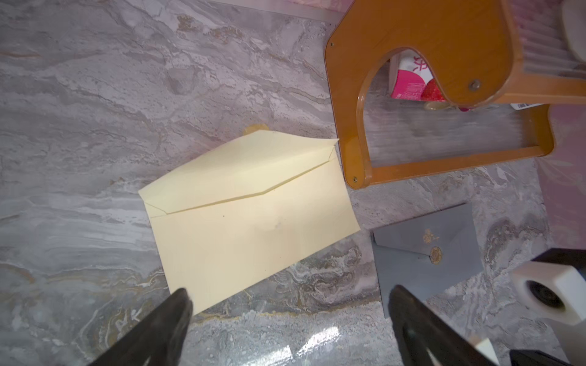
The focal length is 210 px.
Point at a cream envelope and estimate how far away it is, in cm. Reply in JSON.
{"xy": [253, 206], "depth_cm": 22.7}
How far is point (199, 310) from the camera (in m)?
0.196
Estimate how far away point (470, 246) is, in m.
0.344
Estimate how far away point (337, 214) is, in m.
0.263
